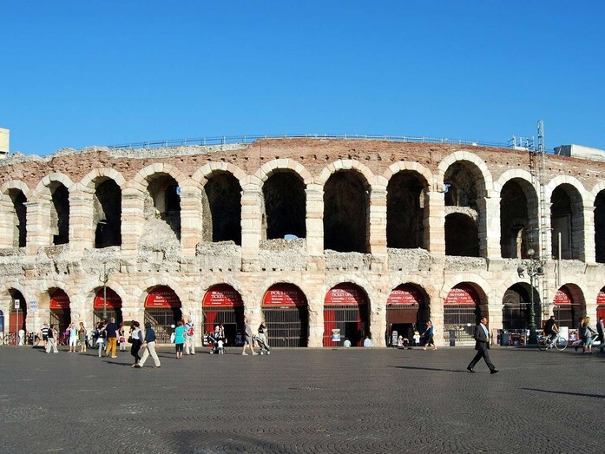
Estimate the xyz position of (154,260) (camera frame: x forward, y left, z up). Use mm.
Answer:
(31675, 6623, -1521)

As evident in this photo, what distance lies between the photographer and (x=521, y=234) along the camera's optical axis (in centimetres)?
3718

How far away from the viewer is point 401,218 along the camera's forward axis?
37.1 meters

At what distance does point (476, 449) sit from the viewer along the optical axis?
845 cm

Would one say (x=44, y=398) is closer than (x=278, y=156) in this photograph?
Yes

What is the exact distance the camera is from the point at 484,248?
32655 mm

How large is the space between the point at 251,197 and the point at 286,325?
19.5 ft

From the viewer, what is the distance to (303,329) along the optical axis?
31.4 m

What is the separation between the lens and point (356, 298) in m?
31.6

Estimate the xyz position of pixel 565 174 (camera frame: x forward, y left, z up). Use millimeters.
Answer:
(34174, -12989, 2615)

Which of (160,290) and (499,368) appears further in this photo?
(160,290)

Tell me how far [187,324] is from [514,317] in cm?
1600

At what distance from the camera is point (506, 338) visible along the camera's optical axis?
31.5m

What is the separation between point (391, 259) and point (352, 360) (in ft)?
31.6

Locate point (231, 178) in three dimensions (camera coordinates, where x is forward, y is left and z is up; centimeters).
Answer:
(3459, 350, 239)

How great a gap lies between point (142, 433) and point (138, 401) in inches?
128

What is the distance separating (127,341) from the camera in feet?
99.9

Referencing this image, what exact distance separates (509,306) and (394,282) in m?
6.34

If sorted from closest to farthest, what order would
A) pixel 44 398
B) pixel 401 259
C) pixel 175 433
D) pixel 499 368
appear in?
pixel 175 433
pixel 44 398
pixel 499 368
pixel 401 259

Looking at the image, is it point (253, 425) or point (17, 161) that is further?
point (17, 161)

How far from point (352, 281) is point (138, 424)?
21.1 meters

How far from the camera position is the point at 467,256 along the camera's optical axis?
35.1 meters

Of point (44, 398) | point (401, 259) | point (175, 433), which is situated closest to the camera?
point (175, 433)
